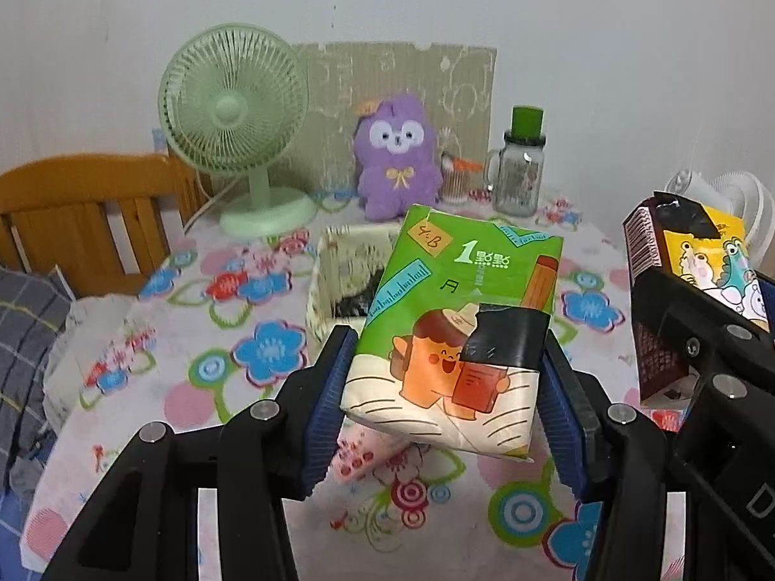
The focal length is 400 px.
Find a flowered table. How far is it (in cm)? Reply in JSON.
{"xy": [256, 361], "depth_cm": 35.1}
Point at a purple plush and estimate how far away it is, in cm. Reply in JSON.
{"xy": [396, 157], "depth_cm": 62.7}
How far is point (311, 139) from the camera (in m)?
0.70
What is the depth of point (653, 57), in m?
0.72
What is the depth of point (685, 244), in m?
0.12
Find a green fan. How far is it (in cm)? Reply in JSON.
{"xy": [236, 123], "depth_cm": 44.9}
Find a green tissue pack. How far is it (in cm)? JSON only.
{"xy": [458, 329], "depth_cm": 10.5}
